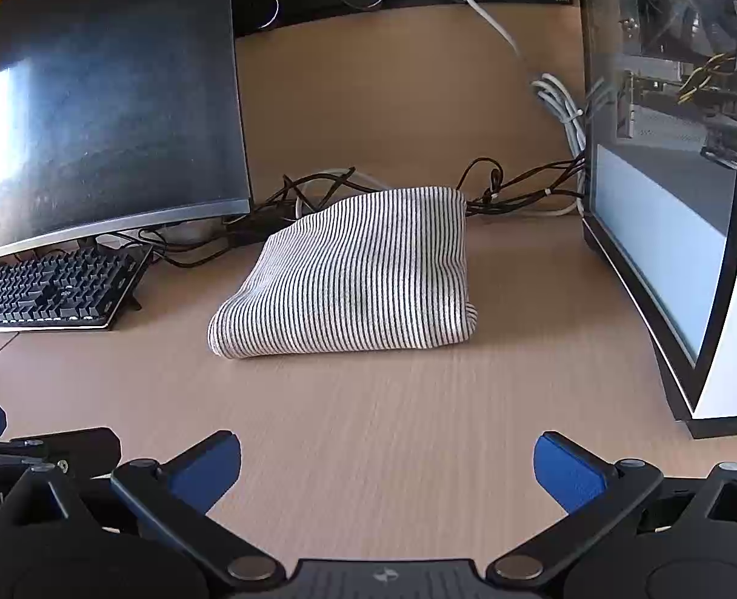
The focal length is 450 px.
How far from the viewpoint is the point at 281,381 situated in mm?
326

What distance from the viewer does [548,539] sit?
5.8 cm

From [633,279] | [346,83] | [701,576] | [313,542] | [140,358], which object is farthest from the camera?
[346,83]

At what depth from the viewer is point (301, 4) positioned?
486 millimetres

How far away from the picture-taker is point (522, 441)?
0.797 feet

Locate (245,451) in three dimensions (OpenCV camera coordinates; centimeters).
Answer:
(-7.8, 9.5, 26.4)

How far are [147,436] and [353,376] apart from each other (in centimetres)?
15.8

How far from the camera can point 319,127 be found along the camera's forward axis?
576 mm

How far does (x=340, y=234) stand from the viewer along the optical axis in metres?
0.372

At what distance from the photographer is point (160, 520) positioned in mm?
61

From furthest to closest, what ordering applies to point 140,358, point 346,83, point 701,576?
point 346,83 > point 140,358 > point 701,576

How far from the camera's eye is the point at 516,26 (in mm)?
465

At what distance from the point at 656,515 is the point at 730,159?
0.194 meters

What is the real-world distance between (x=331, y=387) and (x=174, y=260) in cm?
38.9

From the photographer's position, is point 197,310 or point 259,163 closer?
point 197,310

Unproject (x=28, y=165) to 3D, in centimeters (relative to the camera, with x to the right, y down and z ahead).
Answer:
(-46.7, -19.1, 46.5)

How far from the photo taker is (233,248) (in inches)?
23.28

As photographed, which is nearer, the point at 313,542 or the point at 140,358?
the point at 313,542

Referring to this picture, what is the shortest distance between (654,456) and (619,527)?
20.4cm

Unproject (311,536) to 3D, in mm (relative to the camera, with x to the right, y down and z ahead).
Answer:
(-30, 120, 205)

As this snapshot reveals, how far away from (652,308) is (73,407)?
475 millimetres

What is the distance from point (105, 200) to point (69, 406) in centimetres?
25.6

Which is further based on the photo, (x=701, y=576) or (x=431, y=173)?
(x=431, y=173)
